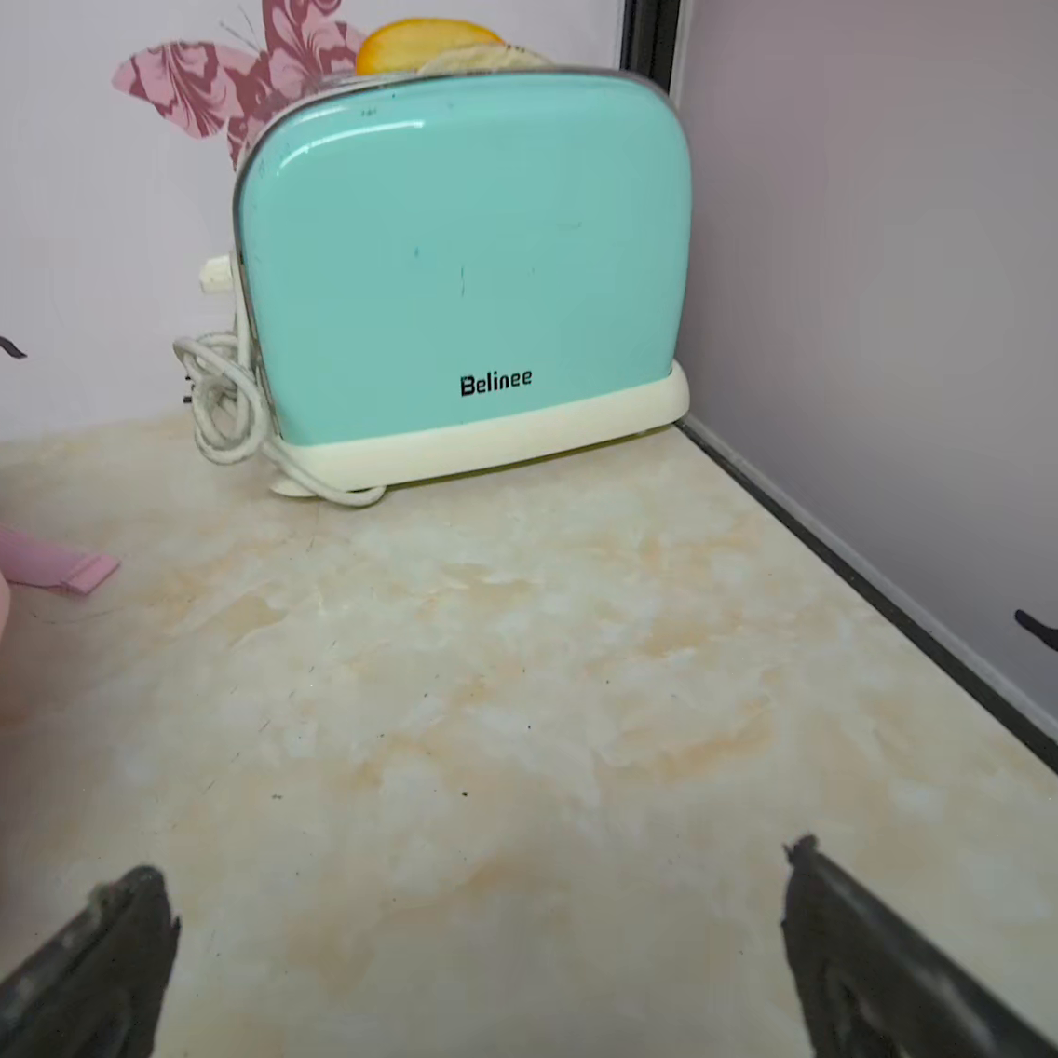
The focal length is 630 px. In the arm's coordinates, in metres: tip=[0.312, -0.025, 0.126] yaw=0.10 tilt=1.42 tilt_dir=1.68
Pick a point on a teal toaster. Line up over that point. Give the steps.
Teal toaster: at (466, 271)
Spot straight below the gripper: below the image
Offset right in the image ≈ -0.007 m
Offset up in the image ≈ 0.298 m
Image right, in the arm's axes = (cos(yaw), sin(yaw)) = (cos(0.10), sin(0.10)) = (0.995, 0.100)
Image up, in the arm's axes = (-sin(yaw), cos(yaw)) = (-0.100, 0.995)
Move = offset right * image right + offset up * image up = -0.007 * (0.995, 0.100) + 0.298 * (-0.100, 0.995) = (-0.037, 0.296) m
Target = tip + move = (0.312, -0.025) + (-0.037, 0.296) = (0.275, 0.271) m
Length of the move = sqrt((-0.037)^2 + 0.296^2) = 0.298 m
Lined up before moving (within 0.02 m)? 0.298 >= 0.02, so no
